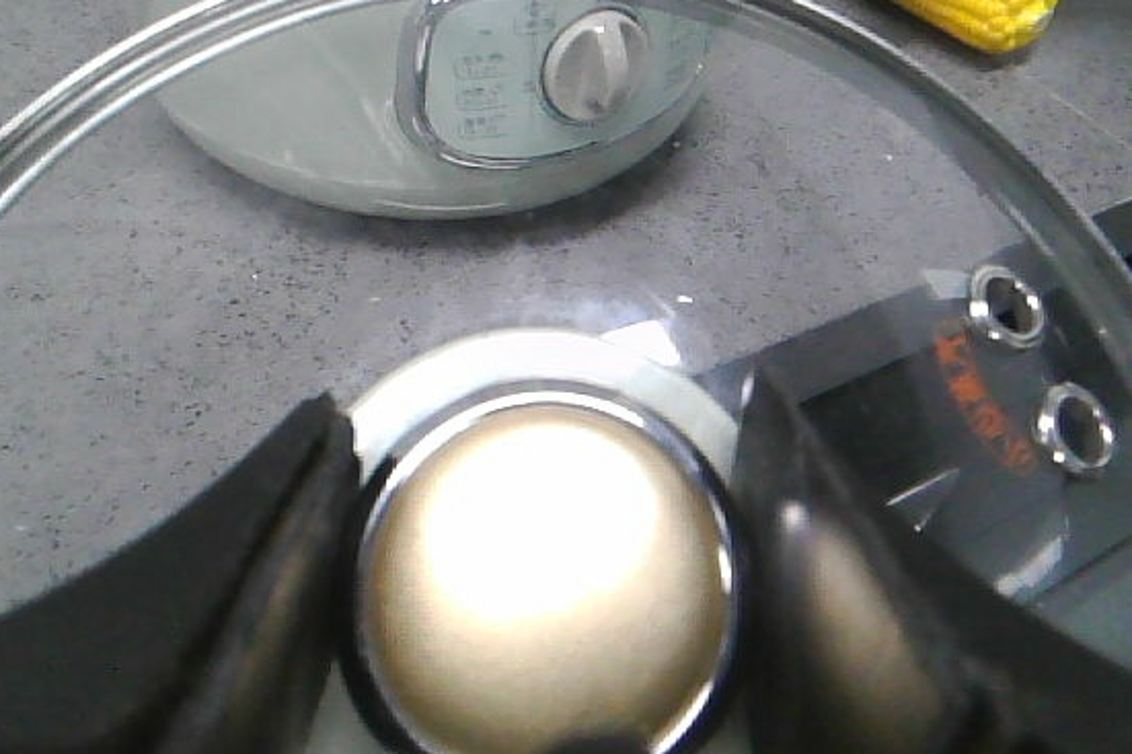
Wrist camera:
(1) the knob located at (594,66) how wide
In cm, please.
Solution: 3.8cm
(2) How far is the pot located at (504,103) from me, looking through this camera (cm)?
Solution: 33.4cm
